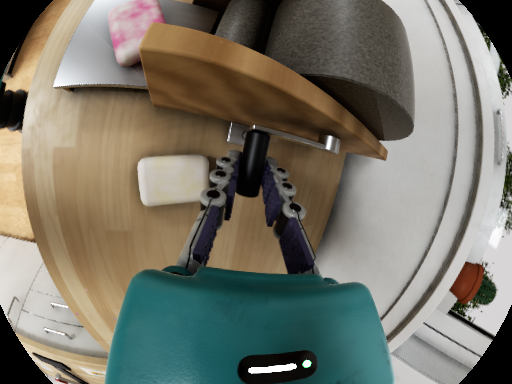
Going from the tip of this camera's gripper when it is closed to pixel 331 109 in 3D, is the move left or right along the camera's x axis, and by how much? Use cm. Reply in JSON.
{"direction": "right", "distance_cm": 5.6}

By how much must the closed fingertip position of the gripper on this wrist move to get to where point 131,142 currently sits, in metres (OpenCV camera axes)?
(-0.144, -0.042, 0.008)

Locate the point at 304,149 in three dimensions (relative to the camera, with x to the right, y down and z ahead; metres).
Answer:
(0.091, -0.080, 0.301)

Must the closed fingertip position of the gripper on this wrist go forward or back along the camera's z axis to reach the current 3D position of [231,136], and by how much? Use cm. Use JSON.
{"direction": "forward", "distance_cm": 6.9}

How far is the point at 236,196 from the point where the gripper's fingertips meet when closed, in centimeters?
11.4

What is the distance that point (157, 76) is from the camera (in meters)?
0.07

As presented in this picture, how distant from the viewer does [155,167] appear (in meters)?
0.16

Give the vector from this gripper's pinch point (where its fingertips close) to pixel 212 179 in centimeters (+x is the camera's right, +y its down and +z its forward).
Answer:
(-2.4, 0.9, -4.1)

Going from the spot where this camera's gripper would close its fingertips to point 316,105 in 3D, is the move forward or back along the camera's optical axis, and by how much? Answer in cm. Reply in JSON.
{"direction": "back", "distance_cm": 5.8}

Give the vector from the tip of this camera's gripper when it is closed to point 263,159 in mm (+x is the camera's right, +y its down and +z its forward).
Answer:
(11, -11, -8)

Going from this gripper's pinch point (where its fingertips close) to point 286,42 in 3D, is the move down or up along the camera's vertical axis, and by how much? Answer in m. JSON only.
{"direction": "up", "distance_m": 0.097}

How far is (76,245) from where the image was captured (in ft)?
0.45

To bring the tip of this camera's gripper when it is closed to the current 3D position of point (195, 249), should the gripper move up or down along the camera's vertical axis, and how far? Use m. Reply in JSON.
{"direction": "down", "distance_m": 0.040}

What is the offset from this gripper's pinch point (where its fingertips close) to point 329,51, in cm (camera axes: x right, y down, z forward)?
(5.1, -7.3, -7.5)

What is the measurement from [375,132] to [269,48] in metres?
0.14

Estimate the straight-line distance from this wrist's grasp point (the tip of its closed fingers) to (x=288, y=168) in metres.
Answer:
0.16

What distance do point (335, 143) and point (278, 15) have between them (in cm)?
14.7

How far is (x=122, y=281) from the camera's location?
18.9 centimetres

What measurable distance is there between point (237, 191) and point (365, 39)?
0.525 ft

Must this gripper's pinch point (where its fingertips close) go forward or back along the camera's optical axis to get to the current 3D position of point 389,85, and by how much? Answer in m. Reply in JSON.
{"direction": "back", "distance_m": 0.081}
